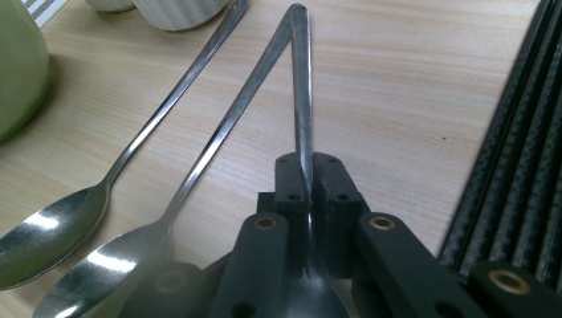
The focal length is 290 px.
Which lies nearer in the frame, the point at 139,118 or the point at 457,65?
the point at 457,65

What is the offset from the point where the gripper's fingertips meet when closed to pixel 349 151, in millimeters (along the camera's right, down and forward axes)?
(20, -9, 7)

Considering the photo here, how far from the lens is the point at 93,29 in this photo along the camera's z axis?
201mm

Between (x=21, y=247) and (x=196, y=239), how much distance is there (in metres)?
0.075

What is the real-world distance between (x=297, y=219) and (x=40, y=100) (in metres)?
0.186

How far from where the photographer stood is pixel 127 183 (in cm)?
13.6

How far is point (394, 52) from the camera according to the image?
13.7cm

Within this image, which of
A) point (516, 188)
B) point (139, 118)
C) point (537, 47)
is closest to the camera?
point (516, 188)

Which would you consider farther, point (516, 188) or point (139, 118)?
point (139, 118)

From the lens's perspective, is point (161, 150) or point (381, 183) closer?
point (381, 183)

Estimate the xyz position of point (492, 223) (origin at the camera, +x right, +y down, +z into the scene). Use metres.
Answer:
(0.070, 0.021, 0.094)

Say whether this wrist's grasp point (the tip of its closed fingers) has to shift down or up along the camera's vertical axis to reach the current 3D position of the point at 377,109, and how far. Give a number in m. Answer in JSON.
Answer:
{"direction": "up", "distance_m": 0.028}

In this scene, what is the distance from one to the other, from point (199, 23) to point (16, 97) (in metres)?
0.107

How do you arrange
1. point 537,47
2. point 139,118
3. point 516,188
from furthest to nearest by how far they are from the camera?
point 139,118 → point 537,47 → point 516,188

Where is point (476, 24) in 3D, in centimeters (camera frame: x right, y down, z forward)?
(9.2, -6.3, 13.4)

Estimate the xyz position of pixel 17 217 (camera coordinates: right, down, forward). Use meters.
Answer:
(-0.129, 0.030, 0.141)

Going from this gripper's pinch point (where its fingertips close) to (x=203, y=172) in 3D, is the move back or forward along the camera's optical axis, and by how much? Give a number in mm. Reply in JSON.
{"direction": "forward", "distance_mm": 18}

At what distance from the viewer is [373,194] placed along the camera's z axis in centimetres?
11.0

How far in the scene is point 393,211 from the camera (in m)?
0.105

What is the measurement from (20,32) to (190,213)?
135mm

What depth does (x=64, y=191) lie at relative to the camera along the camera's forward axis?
0.142 metres

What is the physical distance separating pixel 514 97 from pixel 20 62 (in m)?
0.232

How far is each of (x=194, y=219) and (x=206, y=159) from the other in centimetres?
2.8

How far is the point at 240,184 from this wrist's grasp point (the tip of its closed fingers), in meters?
0.028

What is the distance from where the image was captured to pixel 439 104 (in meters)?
0.120

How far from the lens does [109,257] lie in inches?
4.41

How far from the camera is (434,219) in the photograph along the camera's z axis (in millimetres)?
101
